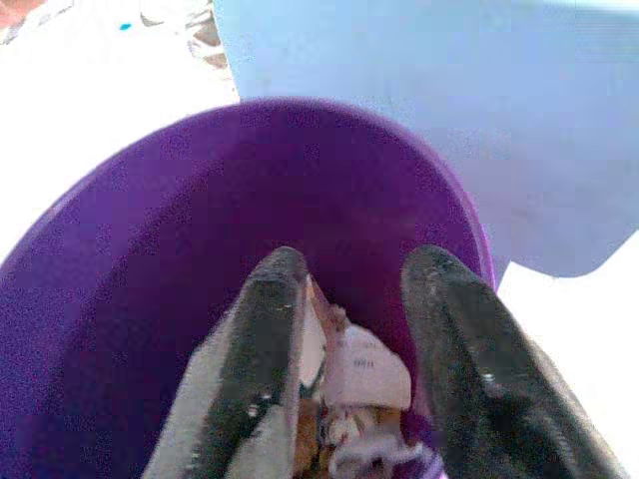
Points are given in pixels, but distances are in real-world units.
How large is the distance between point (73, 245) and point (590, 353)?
80.6cm

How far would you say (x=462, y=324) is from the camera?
0.222ft

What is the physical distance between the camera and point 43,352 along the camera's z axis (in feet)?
0.849

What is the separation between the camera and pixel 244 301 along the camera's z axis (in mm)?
73

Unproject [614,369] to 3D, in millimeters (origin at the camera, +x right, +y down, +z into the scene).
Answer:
(508, 230, 690)

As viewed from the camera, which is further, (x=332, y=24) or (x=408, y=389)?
(x=408, y=389)

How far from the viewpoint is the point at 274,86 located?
0.389m

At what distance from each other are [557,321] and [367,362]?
1.712 feet

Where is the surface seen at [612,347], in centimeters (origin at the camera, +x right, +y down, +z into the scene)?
(51.8, 19.8, 70.9)

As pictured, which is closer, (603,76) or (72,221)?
(603,76)

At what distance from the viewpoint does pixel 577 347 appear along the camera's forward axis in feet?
2.361

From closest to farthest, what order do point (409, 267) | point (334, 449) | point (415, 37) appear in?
point (409, 267) → point (415, 37) → point (334, 449)

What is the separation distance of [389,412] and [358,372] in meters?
0.047

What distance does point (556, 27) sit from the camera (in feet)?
0.722

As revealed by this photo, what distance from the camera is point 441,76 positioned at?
278mm

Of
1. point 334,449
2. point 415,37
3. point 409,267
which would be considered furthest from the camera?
point 334,449

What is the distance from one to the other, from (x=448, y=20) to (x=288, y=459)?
0.266 meters

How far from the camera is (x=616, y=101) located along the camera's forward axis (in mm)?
227

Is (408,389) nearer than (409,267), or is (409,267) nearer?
(409,267)

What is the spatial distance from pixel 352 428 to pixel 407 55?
0.329m

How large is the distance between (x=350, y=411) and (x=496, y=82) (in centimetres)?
31.4

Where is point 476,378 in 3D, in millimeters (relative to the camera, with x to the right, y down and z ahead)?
(24, 22, 61)

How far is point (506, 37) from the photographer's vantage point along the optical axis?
0.237m
